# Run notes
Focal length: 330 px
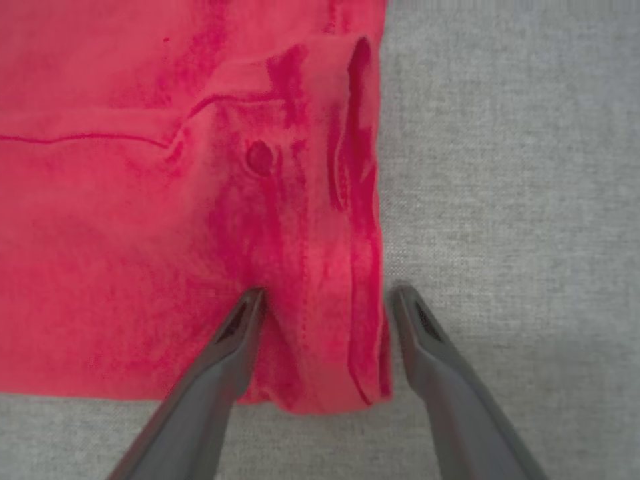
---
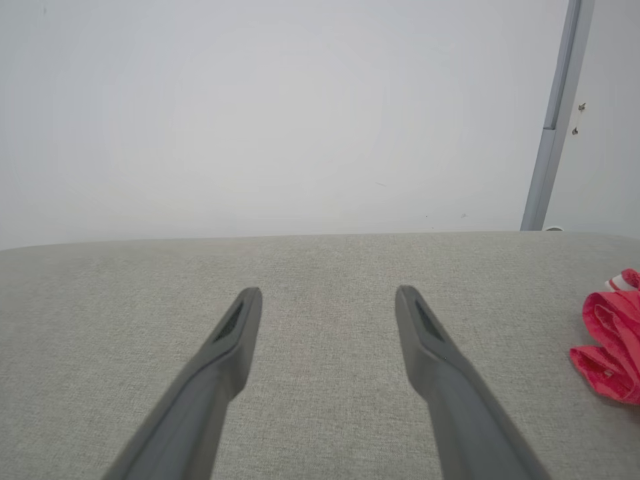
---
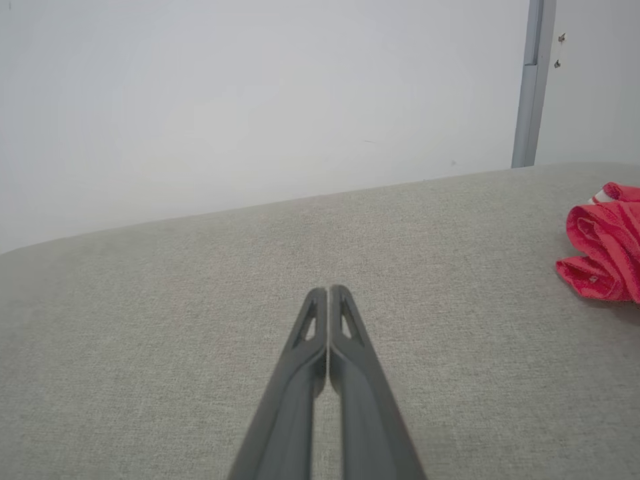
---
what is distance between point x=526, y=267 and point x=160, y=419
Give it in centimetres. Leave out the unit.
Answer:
28.7
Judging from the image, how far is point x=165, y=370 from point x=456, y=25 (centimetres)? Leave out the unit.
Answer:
57.6
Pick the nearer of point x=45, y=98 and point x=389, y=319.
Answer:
point x=389, y=319
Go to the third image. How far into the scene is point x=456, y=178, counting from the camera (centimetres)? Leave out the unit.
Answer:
42.3
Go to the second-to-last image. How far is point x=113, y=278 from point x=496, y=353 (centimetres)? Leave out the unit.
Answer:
40.5
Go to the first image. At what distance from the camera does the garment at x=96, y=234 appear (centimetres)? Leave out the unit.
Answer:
9.5
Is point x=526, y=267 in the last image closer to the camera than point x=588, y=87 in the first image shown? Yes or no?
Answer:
no
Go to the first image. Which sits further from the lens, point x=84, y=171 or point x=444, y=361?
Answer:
point x=84, y=171
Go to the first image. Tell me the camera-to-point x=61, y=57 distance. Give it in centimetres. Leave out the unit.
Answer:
10.5
